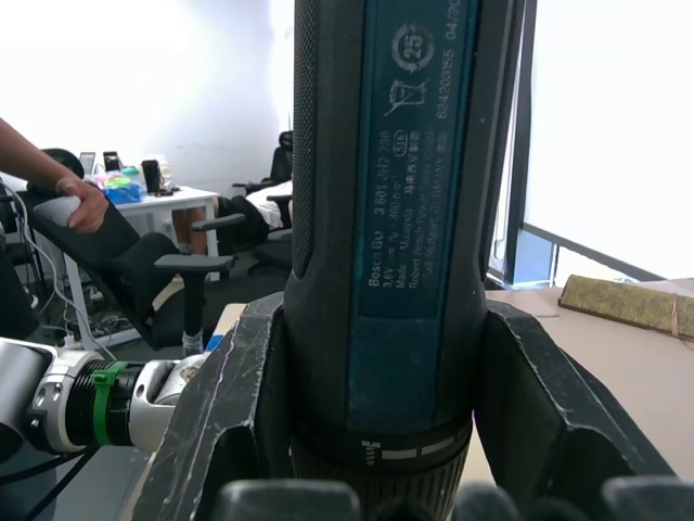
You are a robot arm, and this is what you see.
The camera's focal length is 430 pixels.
Q: How far does point (318, 480) lie from the point of view of this shot?
[a] 7.8 cm [b] 4.9 cm
A: a
Q: Need depth of point (394, 255) from the camera.
[a] 6.3 cm [b] 13.0 cm
A: a
Q: At what distance from the camera does point (339, 289) appear?
[a] 6.6 cm [b] 13.0 cm
A: a
Q: Can you estimate how far point (311, 424) is from point (394, 255)?
[a] 3.5 cm [b] 7.6 cm
A: a
